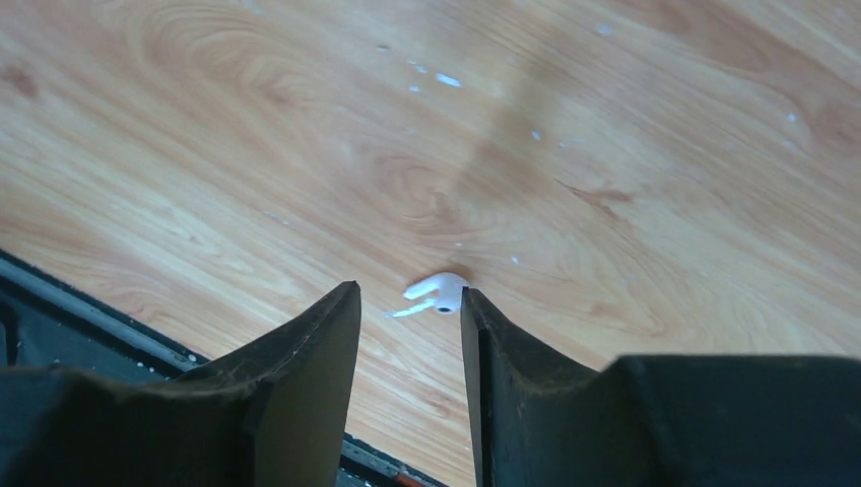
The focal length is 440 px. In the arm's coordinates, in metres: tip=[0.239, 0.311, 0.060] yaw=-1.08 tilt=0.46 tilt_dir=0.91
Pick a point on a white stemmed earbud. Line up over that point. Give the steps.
White stemmed earbud: at (447, 283)
Where the gripper would land: (434, 234)
Offset right in the image ≈ 0.006 m
Offset up in the image ≈ -0.026 m
Image right, in the arm's axes = (cos(yaw), sin(yaw)) = (cos(-1.08), sin(-1.08)) = (0.471, -0.882)
Image up, in the arm's axes = (-sin(yaw), cos(yaw)) = (0.882, 0.471)
Move = offset right × image right + offset up × image up = 0.006 × (0.471, -0.882) + (-0.026) × (0.882, 0.471) = (-0.020, -0.018) m
New position = tip + move = (0.239, 0.311) + (-0.020, -0.018) = (0.219, 0.293) m
Length of the move = √((-0.020)² + (-0.018)²) = 0.027 m
Already lined up (within 0.02 m)? 0.027 ≥ 0.02, so no
